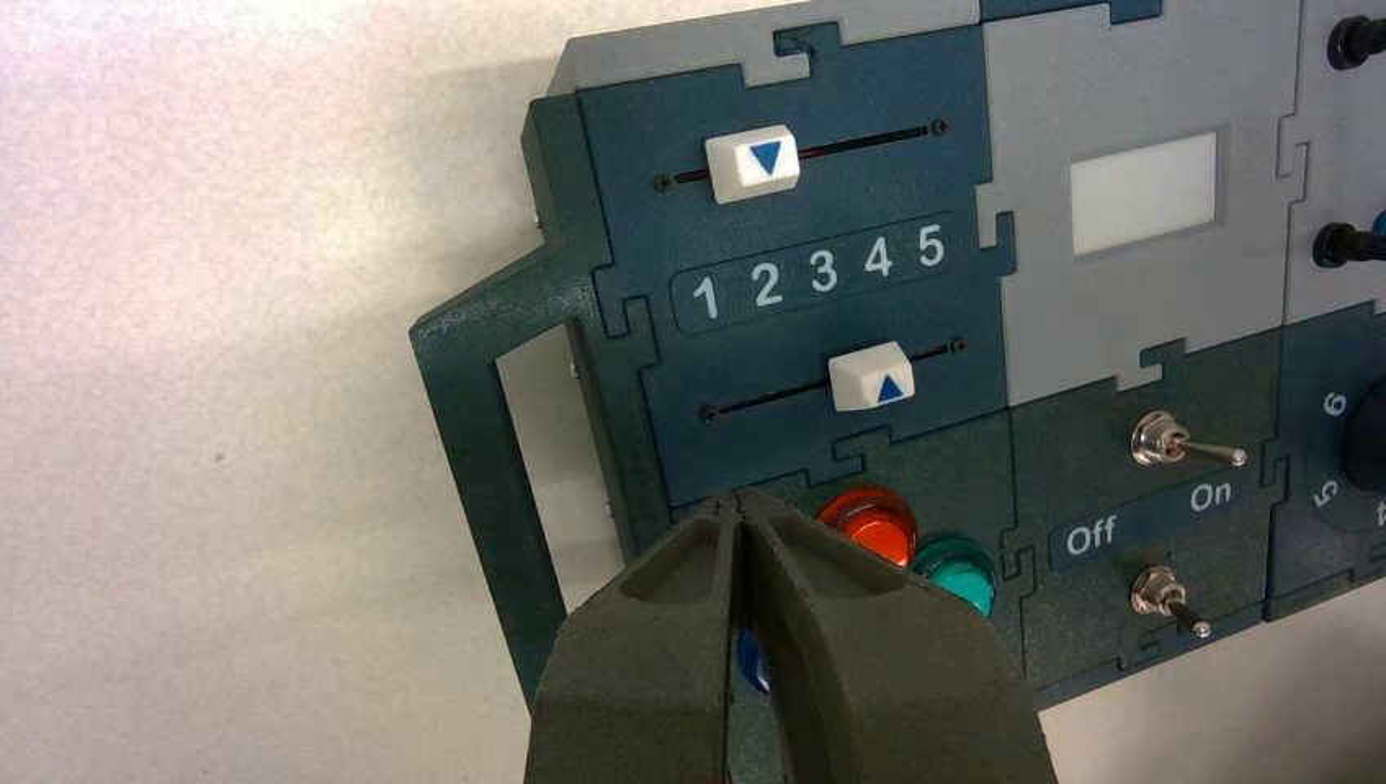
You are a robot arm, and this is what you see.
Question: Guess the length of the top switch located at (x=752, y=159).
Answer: 2.0 cm

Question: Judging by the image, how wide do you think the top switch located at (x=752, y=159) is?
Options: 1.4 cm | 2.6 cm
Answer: 1.4 cm

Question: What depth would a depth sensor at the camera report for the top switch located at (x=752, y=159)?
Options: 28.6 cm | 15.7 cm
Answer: 15.7 cm

